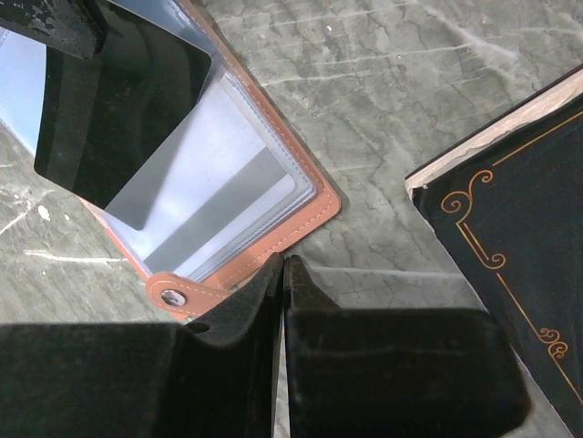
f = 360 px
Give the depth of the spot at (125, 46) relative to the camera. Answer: 126 mm
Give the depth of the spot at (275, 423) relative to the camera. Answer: 87 mm
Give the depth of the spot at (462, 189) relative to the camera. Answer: 105 mm
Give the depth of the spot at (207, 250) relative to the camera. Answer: 157 mm
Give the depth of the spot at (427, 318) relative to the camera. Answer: 34 mm
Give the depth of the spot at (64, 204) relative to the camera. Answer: 181 mm
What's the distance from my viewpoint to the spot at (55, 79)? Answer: 135 mm
